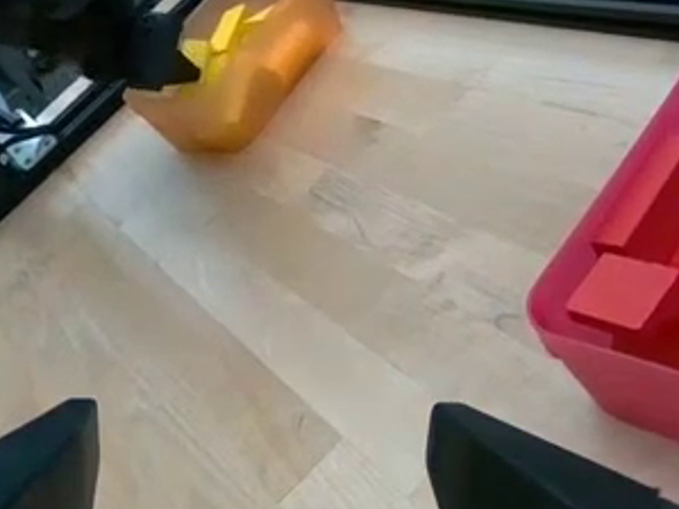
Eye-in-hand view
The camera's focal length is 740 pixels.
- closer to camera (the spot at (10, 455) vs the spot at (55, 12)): spot at (10, 455)
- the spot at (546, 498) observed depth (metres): 0.08
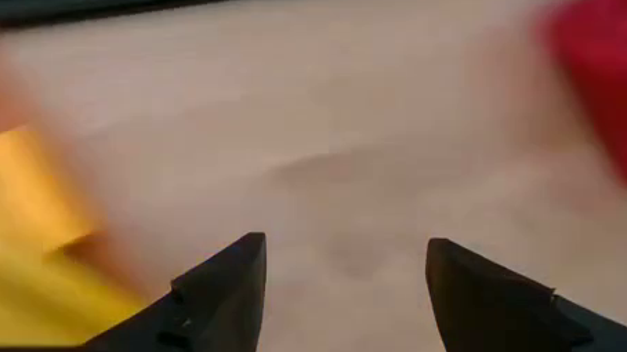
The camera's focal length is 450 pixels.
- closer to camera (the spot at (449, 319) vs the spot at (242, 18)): spot at (449, 319)
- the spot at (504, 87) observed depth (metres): 0.34
